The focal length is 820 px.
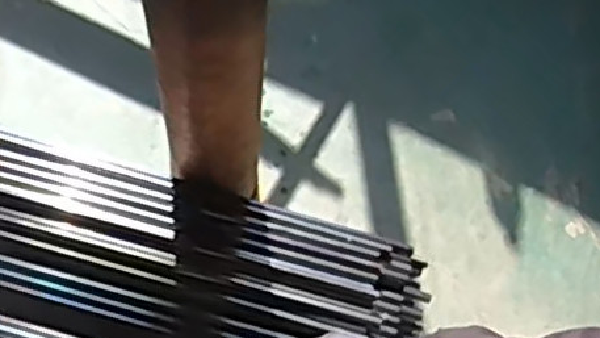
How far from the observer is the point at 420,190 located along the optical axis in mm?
1580

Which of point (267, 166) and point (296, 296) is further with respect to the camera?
point (267, 166)

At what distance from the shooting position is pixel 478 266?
154.3 cm

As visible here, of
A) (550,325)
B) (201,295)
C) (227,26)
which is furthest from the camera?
(550,325)

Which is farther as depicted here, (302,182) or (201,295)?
(302,182)

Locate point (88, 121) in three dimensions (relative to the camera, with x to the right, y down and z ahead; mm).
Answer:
(-400, -89, 1549)

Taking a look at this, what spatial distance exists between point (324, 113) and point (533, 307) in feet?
1.78

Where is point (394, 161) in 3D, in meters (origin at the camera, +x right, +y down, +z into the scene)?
(0.183, -0.015, 1.595)

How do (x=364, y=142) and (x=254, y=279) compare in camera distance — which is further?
(x=364, y=142)

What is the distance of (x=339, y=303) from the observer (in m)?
0.75

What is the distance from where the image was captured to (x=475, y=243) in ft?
5.10

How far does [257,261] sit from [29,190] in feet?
0.75

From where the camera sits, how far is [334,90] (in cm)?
166.8

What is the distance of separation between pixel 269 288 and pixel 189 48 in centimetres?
27.7

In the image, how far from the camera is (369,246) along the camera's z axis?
0.78m

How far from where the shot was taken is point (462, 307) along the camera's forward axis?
1.49 meters

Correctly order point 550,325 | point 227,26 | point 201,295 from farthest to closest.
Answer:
point 550,325 → point 201,295 → point 227,26

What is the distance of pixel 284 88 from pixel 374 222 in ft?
1.09

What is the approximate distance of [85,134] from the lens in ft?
5.01

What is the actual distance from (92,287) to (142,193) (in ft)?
0.33

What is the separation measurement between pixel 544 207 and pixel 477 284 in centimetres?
20.6

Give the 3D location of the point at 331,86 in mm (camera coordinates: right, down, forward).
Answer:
(64, -168, 1671)

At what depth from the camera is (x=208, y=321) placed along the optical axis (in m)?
0.74
